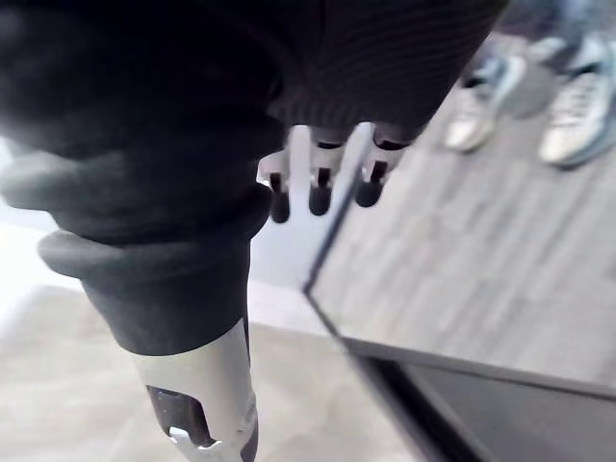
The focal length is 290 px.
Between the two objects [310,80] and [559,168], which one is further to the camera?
[559,168]

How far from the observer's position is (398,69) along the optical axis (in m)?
0.07

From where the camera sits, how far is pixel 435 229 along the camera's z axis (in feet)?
2.83

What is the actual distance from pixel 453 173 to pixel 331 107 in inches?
35.04

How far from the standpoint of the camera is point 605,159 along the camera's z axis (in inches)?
20.79

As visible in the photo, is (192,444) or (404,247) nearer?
(192,444)

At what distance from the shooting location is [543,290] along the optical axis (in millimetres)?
581

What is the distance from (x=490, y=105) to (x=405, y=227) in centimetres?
40.6

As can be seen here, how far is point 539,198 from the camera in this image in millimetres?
624

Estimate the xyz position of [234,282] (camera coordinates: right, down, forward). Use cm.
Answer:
(-1.4, 0.9, 6.6)

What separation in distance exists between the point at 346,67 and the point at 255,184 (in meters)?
0.04

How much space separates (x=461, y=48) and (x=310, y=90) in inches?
1.43

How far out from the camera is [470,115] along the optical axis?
0.83m

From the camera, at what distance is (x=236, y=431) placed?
0.277 ft

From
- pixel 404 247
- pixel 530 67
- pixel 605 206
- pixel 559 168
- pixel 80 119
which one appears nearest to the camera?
pixel 80 119

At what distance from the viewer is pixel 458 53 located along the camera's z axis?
6.9cm

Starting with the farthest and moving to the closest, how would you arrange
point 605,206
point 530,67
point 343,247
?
point 343,247 → point 530,67 → point 605,206

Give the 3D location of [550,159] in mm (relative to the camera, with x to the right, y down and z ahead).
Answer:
(542, -178, 620)

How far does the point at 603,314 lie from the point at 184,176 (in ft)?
2.33

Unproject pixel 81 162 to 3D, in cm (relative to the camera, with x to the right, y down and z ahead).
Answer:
(-3.1, -1.2, 4.2)

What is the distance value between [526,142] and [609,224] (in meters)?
0.26

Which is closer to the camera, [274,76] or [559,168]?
[274,76]

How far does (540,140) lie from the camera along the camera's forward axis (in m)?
0.65
